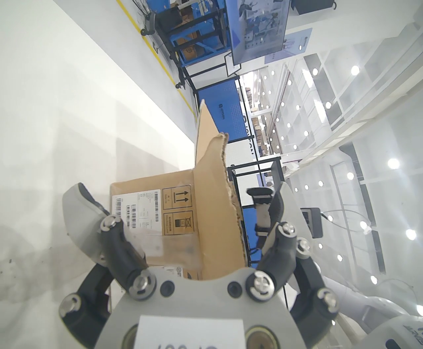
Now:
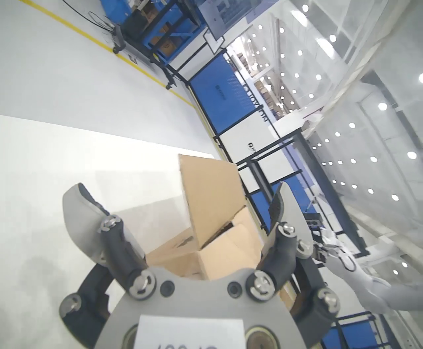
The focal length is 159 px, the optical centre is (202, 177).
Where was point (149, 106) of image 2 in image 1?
[154, 94]
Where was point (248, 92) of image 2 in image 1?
[245, 123]
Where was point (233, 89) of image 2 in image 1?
[232, 114]
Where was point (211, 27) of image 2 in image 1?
[234, 52]
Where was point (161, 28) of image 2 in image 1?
[191, 33]
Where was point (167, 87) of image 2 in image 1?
[176, 86]
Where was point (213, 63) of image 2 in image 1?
[224, 84]
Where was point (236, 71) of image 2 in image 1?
[241, 101]
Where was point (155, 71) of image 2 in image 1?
[170, 67]
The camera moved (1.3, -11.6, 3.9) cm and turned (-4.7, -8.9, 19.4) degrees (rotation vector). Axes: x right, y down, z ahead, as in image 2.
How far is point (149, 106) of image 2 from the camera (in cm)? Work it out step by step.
In image 1: (154, 94)
Lens distortion: small
With the camera's turn undone = (154, 94) rotated by (4.7, 8.9, -19.4) degrees = (152, 98)
Disparity in y = 98 − 106 = -8 px, too small to triangulate
Estimated depth ≈ 188.2 cm
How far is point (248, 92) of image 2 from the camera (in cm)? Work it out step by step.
In image 1: (245, 123)
Lens distortion: small
With the camera's turn undone = (245, 123) rotated by (4.7, 8.9, -19.4) degrees = (250, 89)
Disparity in y = 89 − 92 = -3 px, too small to triangulate
Estimated depth ≈ 315.4 cm
